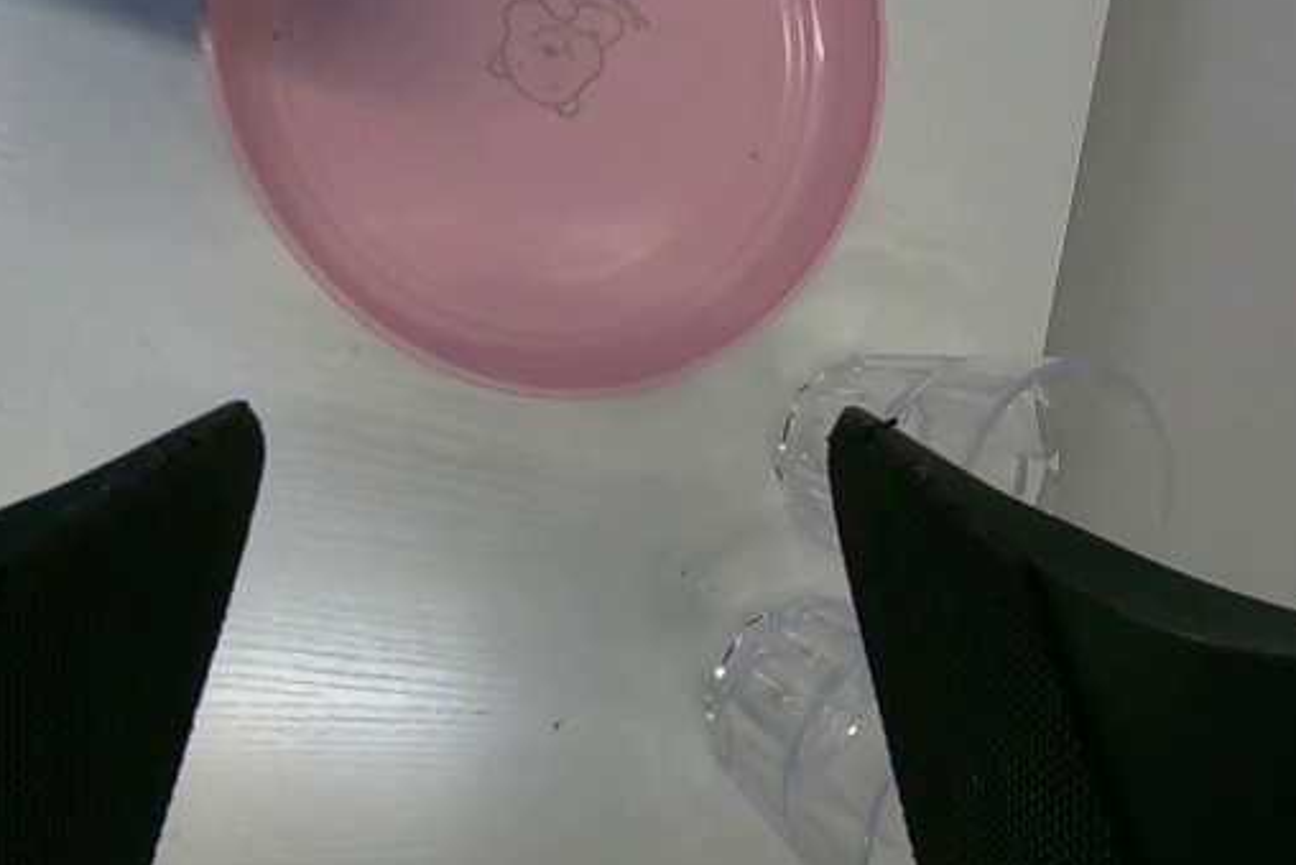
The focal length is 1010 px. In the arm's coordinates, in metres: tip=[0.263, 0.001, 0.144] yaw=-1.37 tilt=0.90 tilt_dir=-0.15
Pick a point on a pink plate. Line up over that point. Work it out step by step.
Pink plate: at (542, 29)
Where the gripper would land: (366, 349)
Offset right in the picture: about 0.050 m
Offset up in the picture: about 0.090 m
Picture right, in the arm's axes = (cos(yaw), sin(yaw)) = (cos(-1.37), sin(-1.37)) = (0.199, -0.980)
Picture up, in the arm's axes = (-sin(yaw), cos(yaw)) = (0.980, 0.199)
Move = offset right * picture right + offset up * picture up = 0.050 * (0.199, -0.980) + 0.090 * (0.980, 0.199) = (0.098, -0.031) m
Goal = tip + move = (0.263, 0.001) + (0.098, -0.031) = (0.361, -0.030) m
Distance to move = sqrt(0.098^2 + (-0.031)^2) = 0.103 m
Lined up before the move (within 0.02 m)? 0.103 >= 0.02, so no
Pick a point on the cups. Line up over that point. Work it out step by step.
Cups: at (968, 435)
Where the gripper would land: (366, 349)
Offset right in the picture: about 0.140 m
Offset up in the picture: about -0.021 m
Picture right, in the arm's axes = (cos(yaw), sin(yaw)) = (cos(-1.37), sin(-1.37)) = (0.199, -0.980)
Picture up, in the arm's axes = (-sin(yaw), cos(yaw)) = (0.980, 0.199)
Move = offset right * picture right + offset up * picture up = 0.140 * (0.199, -0.980) + (-0.021) * (0.980, 0.199) = (0.007, -0.141) m
Goal = tip + move = (0.263, 0.001) + (0.007, -0.141) = (0.270, -0.140) m
Distance to move = sqrt(0.007^2 + (-0.141)^2) = 0.141 m
Lined up before the move (within 0.02 m)? 0.141 >= 0.02, so no
